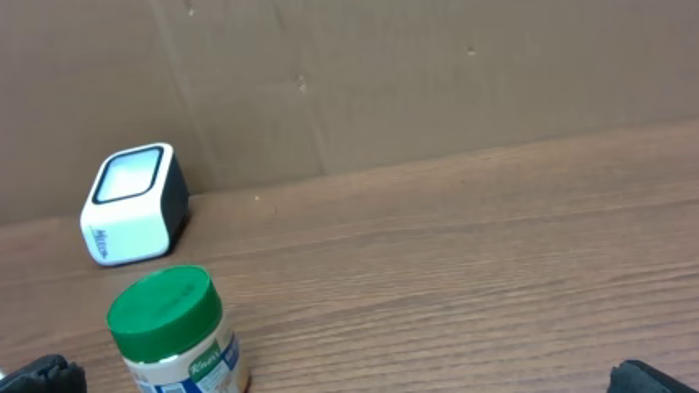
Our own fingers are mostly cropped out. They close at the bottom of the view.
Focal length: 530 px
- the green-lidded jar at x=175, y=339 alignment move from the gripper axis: 105 millimeters to the left and 134 millimeters down
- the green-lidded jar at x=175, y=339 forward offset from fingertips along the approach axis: 170 millimeters
